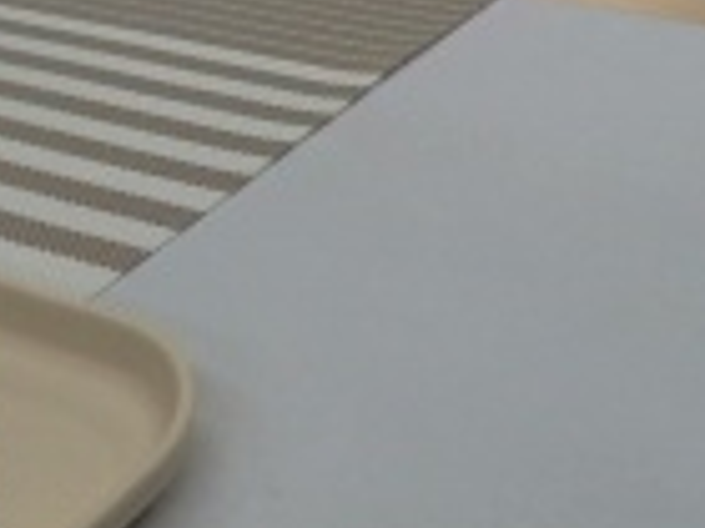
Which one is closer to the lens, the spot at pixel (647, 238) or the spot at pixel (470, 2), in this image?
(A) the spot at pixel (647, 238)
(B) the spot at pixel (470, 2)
A

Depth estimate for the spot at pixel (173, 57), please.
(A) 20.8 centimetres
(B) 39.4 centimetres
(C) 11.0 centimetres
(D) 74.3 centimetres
B

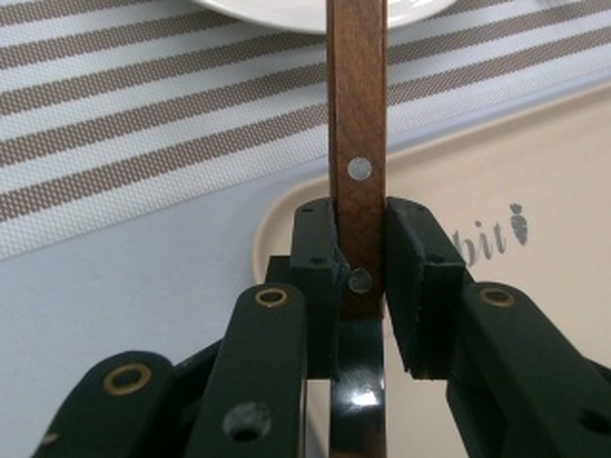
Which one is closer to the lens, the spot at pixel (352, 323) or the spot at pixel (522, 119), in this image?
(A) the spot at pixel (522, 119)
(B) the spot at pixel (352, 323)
B

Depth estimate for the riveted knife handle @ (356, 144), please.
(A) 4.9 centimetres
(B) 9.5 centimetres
B

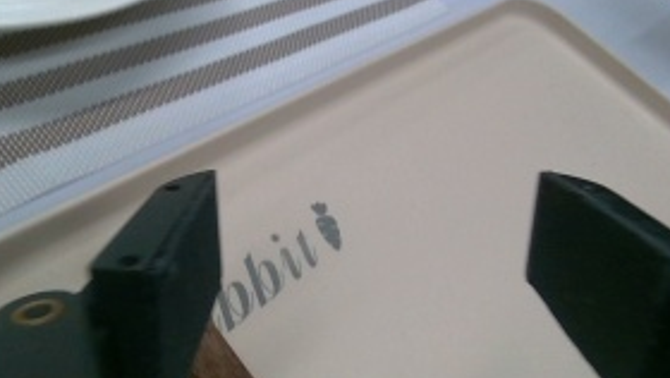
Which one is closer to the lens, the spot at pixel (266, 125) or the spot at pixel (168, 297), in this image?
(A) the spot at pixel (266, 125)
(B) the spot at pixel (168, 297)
B

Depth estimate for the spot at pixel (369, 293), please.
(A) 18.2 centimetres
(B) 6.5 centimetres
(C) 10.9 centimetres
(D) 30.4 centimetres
A

